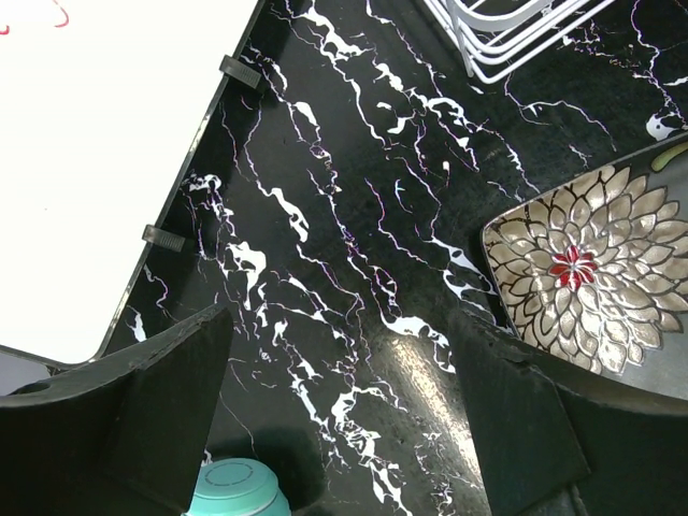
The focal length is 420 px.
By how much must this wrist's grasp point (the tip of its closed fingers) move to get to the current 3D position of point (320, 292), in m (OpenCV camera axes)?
(-0.017, 0.005, 0.182)

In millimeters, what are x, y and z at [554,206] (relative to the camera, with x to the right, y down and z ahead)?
(134, -36, 268)

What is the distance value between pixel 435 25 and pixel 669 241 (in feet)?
0.727

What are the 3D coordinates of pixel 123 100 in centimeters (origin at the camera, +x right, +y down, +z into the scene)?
(-16.8, -12.2, 31.3)

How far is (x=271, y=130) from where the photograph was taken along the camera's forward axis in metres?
0.348

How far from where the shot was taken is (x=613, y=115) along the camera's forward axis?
0.922 ft

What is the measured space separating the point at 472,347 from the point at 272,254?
24.2 cm

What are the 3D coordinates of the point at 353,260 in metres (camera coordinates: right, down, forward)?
(0.006, -0.001, 0.325)

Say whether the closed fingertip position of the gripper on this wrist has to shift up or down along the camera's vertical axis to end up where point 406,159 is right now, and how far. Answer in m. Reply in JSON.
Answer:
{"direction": "up", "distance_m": 0.097}

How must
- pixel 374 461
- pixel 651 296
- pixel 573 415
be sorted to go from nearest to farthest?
1. pixel 573 415
2. pixel 651 296
3. pixel 374 461

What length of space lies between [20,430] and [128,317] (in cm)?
36.3

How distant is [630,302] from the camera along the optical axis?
267mm

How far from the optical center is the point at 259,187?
0.349 m

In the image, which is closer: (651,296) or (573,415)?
(573,415)

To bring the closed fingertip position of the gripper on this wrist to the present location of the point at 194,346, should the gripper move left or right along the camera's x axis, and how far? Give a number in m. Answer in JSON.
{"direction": "left", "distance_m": 0.039}

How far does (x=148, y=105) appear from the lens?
12.53 inches

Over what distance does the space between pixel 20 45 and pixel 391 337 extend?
334 mm

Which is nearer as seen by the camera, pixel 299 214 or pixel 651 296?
pixel 651 296

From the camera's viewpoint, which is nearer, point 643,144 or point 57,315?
point 643,144

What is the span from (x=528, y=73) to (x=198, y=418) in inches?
12.05

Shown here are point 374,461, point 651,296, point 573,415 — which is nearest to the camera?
point 573,415

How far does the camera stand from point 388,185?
32.0cm

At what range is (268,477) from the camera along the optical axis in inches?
11.83

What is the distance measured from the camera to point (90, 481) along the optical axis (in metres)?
0.068

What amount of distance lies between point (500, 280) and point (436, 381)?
89 millimetres

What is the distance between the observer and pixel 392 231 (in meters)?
0.318

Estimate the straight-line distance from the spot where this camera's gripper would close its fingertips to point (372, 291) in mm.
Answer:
172
